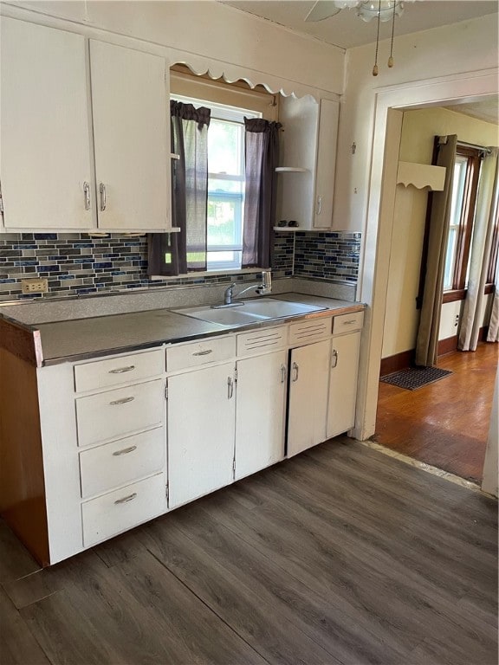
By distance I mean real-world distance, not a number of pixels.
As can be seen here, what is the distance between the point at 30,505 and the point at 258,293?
185cm

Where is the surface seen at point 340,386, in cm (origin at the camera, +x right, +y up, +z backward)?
(58, -35, -315)

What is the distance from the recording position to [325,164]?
313cm

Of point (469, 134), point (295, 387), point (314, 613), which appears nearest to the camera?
point (314, 613)

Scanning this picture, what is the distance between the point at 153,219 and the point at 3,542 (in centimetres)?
163

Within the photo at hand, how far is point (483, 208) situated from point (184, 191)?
3716mm

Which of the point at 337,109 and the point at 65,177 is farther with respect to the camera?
the point at 337,109

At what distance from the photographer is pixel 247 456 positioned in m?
2.69

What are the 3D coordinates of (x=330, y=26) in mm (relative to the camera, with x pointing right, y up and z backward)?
(434, 1640, -2645)

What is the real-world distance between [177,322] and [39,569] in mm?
1254

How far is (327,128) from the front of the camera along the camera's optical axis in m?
3.08

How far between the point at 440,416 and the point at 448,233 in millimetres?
1867

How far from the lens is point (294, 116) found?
10.4 feet

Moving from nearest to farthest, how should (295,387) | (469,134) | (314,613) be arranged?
(314,613), (295,387), (469,134)

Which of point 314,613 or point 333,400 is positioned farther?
point 333,400

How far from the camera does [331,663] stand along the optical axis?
168 centimetres

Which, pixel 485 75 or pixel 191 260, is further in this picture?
pixel 191 260

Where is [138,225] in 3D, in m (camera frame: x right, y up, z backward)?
(-0.53, 0.51, -2.34)

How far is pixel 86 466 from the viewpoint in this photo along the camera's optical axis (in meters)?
2.03

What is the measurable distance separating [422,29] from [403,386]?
8.98ft

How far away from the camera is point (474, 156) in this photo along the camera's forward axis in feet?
16.2

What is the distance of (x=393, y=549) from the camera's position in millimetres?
2264

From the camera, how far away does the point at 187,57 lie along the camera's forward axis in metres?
2.36
